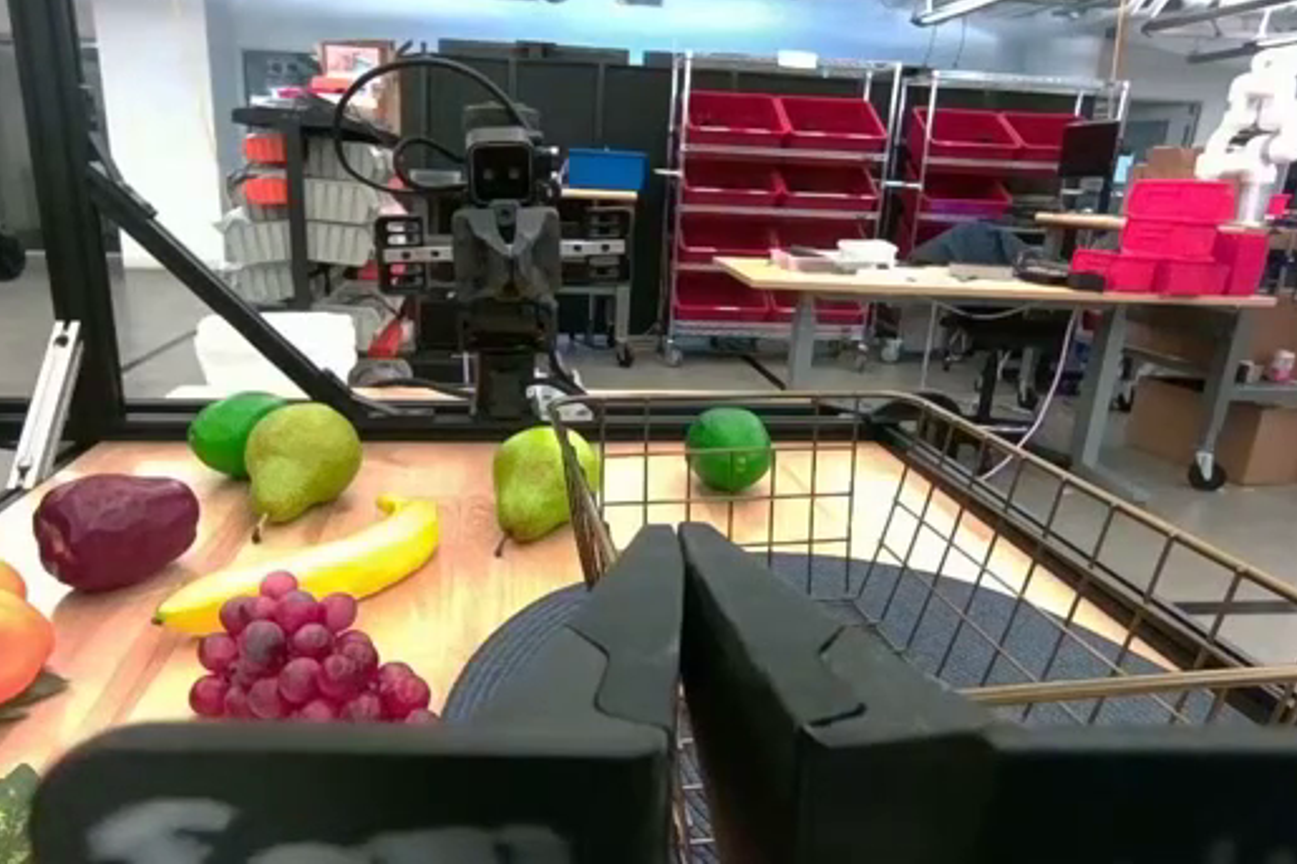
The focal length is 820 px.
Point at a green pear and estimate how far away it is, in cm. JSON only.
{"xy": [305, 452], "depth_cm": 57.1}
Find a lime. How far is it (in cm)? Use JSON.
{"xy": [222, 424], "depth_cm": 61.6}
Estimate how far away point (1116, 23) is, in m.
4.986
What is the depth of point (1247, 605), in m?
2.145
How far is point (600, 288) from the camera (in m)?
4.491
